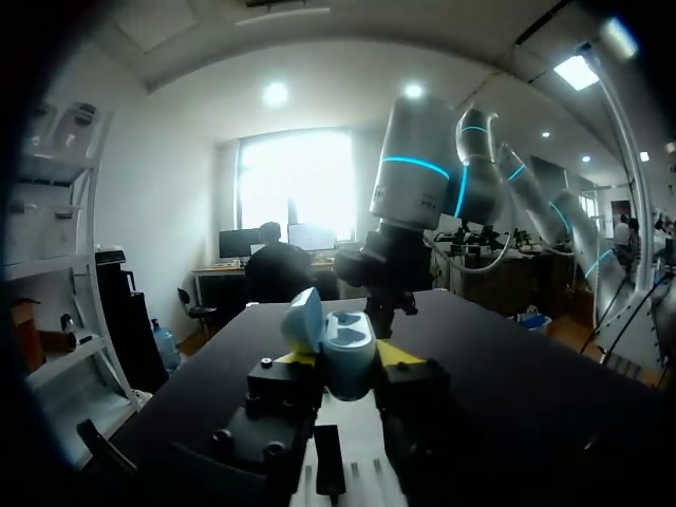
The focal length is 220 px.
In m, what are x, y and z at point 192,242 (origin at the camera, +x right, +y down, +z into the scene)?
(-1.790, -0.185, 2.110)

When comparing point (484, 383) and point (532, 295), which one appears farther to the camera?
point (532, 295)

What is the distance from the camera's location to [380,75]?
1.597m

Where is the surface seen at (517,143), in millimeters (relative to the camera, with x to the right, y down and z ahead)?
(2268, -1548, 2030)

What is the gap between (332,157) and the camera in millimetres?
2692

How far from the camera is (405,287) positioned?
0.280 m

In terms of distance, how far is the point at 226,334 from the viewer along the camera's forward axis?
442mm

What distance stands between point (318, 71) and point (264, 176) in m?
1.580

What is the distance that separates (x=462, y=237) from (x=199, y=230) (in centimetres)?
290.2

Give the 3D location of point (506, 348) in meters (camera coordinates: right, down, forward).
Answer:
(0.277, 0.157, 0.293)

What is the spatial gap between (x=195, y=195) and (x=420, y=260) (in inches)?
108.99

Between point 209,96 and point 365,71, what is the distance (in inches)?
62.83

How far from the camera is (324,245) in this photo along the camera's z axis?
249.4 centimetres

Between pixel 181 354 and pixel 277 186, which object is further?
pixel 277 186

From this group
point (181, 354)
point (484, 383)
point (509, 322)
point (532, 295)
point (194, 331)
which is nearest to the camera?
point (484, 383)

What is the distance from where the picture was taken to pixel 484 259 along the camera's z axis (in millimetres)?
1677

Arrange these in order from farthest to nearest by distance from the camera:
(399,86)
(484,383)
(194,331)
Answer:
1. (194,331)
2. (399,86)
3. (484,383)

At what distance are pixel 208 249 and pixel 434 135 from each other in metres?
2.902

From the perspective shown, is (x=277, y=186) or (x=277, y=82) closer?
(x=277, y=82)

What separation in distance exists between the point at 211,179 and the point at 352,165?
1909mm

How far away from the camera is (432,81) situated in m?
1.604

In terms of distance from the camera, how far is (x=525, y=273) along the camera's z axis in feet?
4.305

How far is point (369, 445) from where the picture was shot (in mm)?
155
